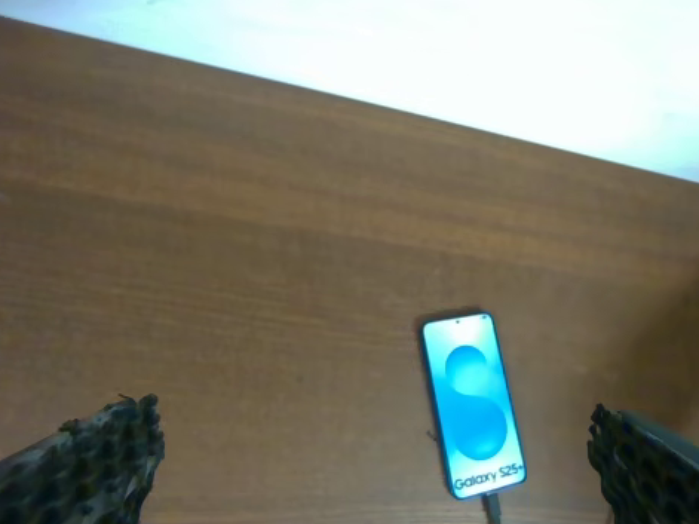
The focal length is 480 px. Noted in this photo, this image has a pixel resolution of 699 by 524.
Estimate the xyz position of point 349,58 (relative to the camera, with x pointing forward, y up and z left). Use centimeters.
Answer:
(44.5, 18.8, -0.1)

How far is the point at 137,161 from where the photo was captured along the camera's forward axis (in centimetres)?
43.9

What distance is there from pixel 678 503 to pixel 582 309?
471mm

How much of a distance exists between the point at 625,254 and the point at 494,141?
199mm

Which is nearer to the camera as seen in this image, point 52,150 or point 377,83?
point 52,150

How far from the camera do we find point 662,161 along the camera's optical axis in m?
0.545

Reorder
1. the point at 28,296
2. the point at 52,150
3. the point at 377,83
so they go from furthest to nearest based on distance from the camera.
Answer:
the point at 377,83 → the point at 52,150 → the point at 28,296

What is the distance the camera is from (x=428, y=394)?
1.443ft

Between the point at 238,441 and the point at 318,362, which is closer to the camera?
the point at 238,441

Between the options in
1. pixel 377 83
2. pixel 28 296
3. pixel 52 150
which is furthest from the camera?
pixel 377 83

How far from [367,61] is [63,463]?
435 millimetres

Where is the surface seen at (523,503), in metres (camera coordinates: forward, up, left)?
(0.432, -0.224, -0.161)

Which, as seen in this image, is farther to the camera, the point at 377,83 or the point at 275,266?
the point at 377,83

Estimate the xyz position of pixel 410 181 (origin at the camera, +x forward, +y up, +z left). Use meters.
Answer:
(0.493, 0.082, -0.063)

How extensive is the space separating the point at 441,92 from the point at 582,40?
137 mm

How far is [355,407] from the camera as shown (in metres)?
0.424

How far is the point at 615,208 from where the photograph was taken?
54.3cm

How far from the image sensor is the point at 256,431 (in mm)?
402

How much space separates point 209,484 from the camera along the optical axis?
1.265 ft

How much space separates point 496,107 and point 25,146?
43.3 cm

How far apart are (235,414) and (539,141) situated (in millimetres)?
430

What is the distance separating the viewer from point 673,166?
556mm

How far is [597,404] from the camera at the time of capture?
47.3 cm
